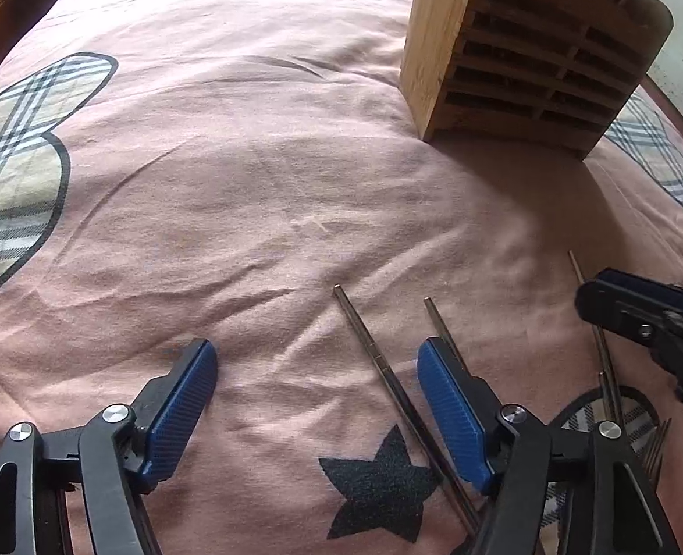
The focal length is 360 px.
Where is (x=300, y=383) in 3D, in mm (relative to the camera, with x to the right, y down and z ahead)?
(-13, 35, 116)

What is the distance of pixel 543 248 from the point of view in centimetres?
16.2

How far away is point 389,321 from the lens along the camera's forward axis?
132 millimetres

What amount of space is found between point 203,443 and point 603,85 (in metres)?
0.268

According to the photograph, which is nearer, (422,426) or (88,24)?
(422,426)

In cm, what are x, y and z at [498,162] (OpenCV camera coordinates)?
(9.2, -6.4, 18.5)

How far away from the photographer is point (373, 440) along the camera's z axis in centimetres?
11.1

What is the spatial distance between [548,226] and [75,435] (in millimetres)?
216

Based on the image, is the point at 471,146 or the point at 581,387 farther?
the point at 471,146

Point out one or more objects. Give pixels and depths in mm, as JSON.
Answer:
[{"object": "wooden utensil holder", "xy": [523, 42], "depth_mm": 129}, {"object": "black star", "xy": [379, 485], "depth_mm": 104}, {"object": "pink cloth", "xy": [214, 159], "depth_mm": 153}]

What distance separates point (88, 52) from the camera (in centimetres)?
18.9

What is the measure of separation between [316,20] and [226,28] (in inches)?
2.88

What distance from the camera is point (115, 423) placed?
0.218 ft

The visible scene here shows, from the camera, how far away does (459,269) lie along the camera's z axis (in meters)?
0.148

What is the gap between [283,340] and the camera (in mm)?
121

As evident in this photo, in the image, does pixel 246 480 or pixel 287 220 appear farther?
pixel 287 220

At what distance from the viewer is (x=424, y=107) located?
17.6 centimetres

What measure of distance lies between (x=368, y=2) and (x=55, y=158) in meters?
0.301
